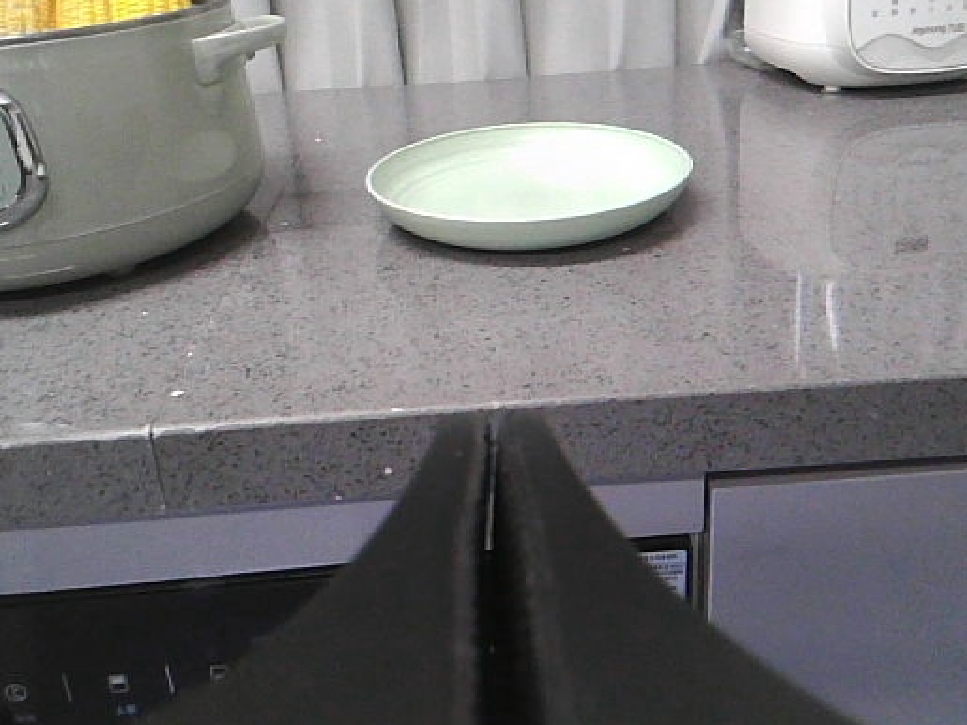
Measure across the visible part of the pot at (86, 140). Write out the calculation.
True size ≈ 12.3 cm
Edges: (64, 30), (114, 271)
Size in pixels = sqrt((114 - 64)^2 + (271 - 30)^2) = 246 px
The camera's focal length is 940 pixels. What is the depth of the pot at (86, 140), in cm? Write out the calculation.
Depth = focal length * true size / size in pixels = 940 * 12.3 / 246 = 47.0 cm
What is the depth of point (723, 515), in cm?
41.3
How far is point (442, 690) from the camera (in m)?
0.063
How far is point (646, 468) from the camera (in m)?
0.389
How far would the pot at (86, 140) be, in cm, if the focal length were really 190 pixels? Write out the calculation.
Depth = focal length * true size / size in pixels = 190 * 12.3 / 246 = 9.5 cm
